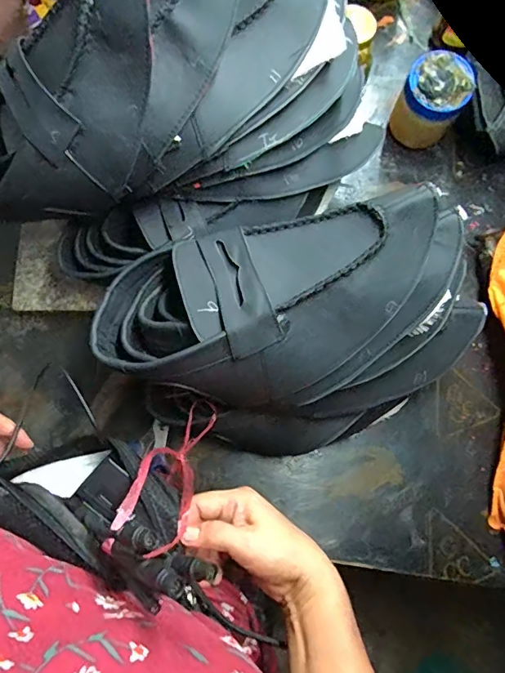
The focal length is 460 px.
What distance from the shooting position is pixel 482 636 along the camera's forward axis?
1158mm

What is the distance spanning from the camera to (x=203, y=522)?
0.358m

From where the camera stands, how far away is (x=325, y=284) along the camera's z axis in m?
0.340

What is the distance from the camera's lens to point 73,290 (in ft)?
1.740

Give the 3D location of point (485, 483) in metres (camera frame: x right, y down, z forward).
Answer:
(0.257, 0.162, 0.506)

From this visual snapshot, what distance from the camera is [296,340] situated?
34.8 cm

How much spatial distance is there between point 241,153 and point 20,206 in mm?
194

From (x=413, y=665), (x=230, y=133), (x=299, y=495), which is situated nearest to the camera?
(x=230, y=133)

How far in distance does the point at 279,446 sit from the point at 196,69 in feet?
1.138

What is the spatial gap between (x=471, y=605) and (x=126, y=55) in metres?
1.444

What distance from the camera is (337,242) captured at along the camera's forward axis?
1.164 feet

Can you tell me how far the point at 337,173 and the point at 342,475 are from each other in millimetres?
322

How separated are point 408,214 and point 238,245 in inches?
5.12

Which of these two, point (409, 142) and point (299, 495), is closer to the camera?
point (299, 495)

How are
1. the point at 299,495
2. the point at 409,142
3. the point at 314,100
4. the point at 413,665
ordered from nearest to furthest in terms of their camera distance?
the point at 314,100
the point at 299,495
the point at 409,142
the point at 413,665

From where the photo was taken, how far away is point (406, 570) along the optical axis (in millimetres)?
481

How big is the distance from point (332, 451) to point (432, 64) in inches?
17.69

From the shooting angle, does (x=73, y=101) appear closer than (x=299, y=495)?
Yes

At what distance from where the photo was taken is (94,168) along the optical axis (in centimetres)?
36.9

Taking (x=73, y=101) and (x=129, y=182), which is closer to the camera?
(x=73, y=101)

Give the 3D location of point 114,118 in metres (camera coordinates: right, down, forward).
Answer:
(-0.105, -0.167, 0.351)

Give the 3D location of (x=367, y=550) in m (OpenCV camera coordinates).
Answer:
(0.122, 0.226, 0.486)

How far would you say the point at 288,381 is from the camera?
0.359 metres
